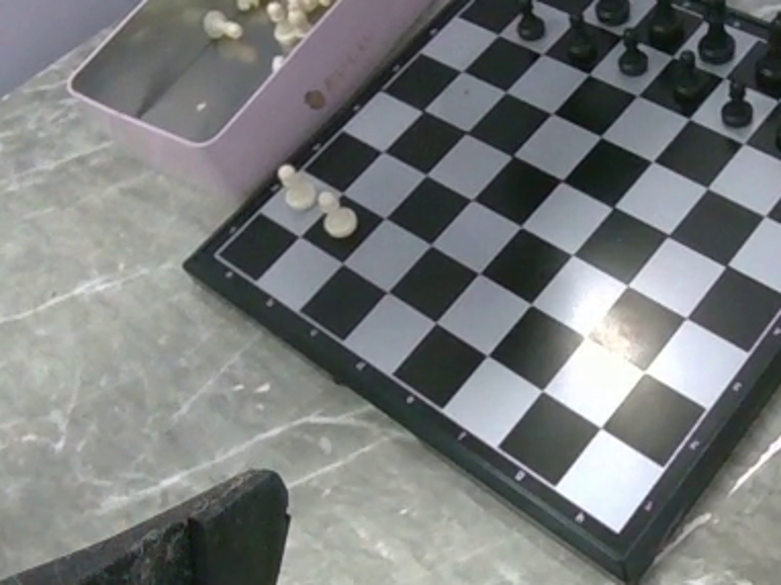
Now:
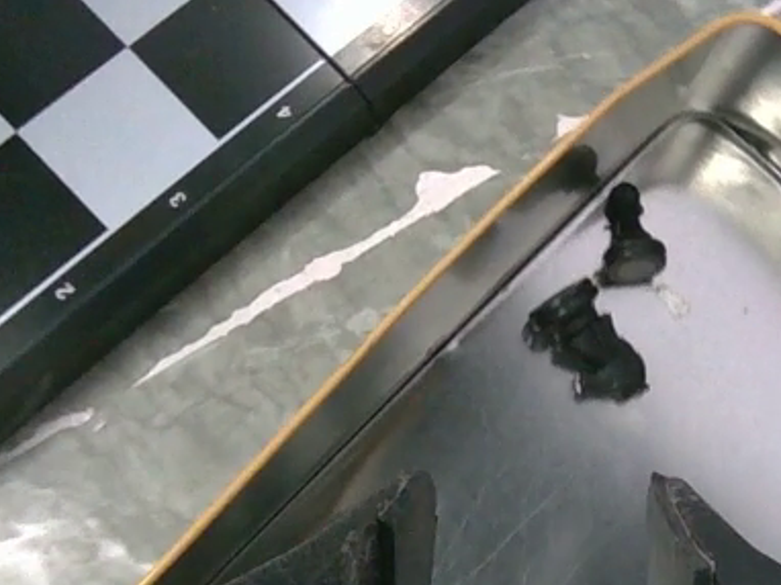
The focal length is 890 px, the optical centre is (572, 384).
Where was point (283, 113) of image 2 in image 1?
[777, 332]
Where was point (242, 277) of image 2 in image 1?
[768, 426]
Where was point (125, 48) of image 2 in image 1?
[686, 319]
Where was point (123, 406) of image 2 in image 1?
[726, 507]
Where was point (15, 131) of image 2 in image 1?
[644, 372]
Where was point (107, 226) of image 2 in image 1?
[705, 408]
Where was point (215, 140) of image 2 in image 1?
[746, 353]
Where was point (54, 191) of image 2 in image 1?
[672, 396]
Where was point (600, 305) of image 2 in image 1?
out of view
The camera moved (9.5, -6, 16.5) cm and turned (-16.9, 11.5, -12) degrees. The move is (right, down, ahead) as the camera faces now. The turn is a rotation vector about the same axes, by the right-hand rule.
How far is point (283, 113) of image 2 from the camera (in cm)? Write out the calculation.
Same point in image 1: (777, 332)
Lens distortion: small
With the camera's turn undone = (777, 332) rotated by (16.9, -11.5, 12) degrees = (636, 90)
Parallax in x = 636 − 283 = 353 px
Pixels from centre = 636 − 572 = 64 px
Depth = (focal length × move right − pixels from centre × move ahead) / parallax = (890 × 9.5 − 64 × 16.5) / 353 = (8455 − 1056) / 353 = 7399 / 353 = 21.0 cm
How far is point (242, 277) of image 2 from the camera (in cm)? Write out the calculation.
Same point in image 1: (768, 426)
Lens distortion: small
With the camera's turn undone = (768, 426) rotated by (16.9, -11.5, 12) degrees = (604, 184)
Parallax in x = 604 − 242 = 362 px
Pixels from centre = 604 − 572 = 32 px
Depth = (focal length × move right − pixels from centre × move ahead) / parallax = (890 × 9.5 − 32 × 16.5) / 362 = (8455 − 528) / 362 = 7927 / 362 = 21.9 cm
